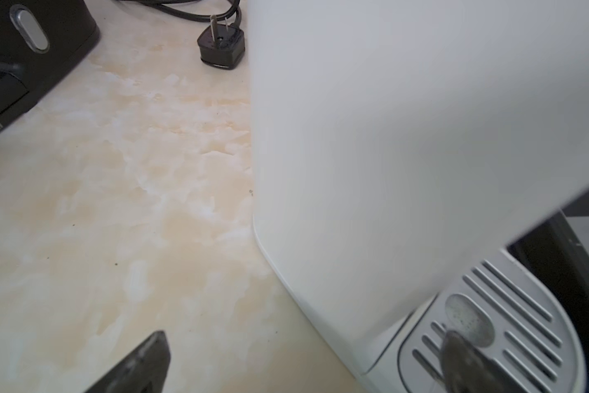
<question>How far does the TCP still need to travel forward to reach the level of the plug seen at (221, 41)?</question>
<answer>0.246m</answer>
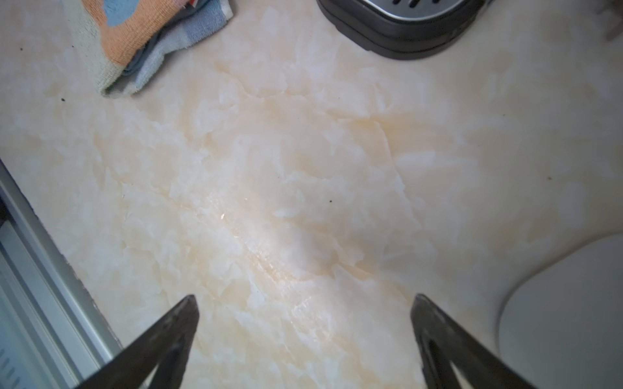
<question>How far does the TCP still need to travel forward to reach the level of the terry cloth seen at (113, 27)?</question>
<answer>0.128m</answer>
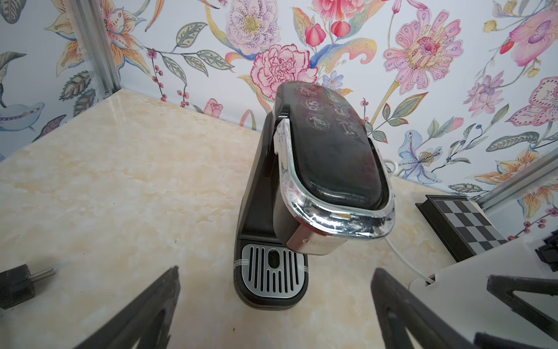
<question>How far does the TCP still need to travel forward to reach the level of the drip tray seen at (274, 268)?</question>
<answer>0.141m</answer>
